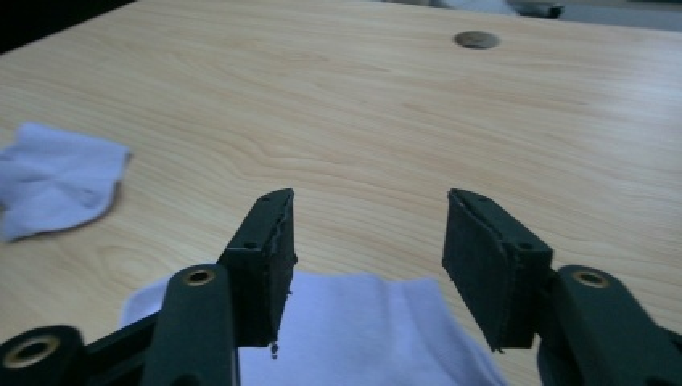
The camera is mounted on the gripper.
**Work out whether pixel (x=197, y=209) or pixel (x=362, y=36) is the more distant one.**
pixel (x=362, y=36)

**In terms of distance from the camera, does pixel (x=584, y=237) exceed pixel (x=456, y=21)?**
nope

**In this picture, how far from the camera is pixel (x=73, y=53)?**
44.4 centimetres

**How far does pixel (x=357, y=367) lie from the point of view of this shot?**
15.6 centimetres

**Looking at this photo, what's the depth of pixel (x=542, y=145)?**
25.7 centimetres

